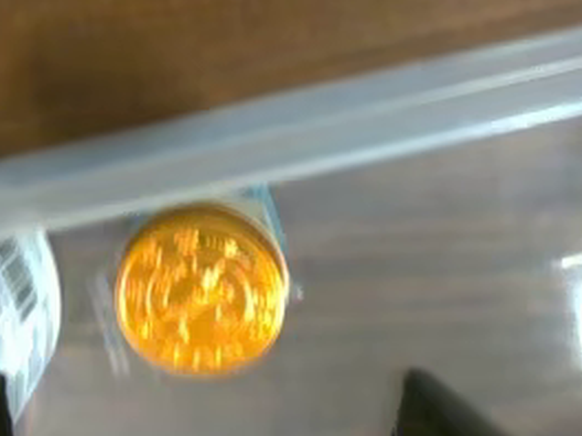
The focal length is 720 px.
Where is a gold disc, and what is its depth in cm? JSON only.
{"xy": [201, 274], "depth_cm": 16.5}
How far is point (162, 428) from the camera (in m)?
0.24
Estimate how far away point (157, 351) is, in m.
0.17
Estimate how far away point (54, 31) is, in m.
0.21
